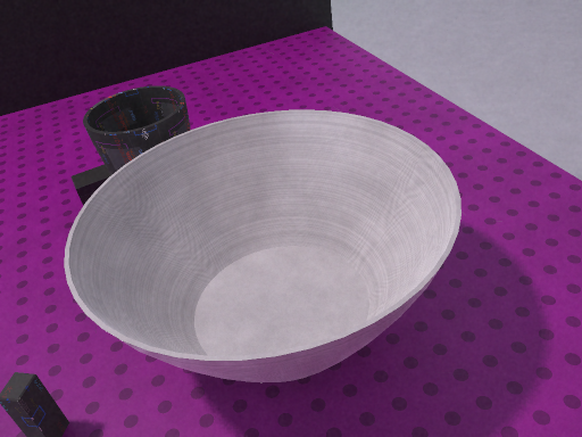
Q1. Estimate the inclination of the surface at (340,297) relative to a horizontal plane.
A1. 0°

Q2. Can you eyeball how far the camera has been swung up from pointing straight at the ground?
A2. 52°

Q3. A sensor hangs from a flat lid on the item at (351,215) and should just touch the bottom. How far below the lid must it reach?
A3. 9.5 centimetres

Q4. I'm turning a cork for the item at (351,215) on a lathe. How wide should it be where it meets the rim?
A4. 23.9 centimetres

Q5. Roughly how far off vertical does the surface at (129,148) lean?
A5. 4°

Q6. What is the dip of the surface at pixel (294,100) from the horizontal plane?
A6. 0°

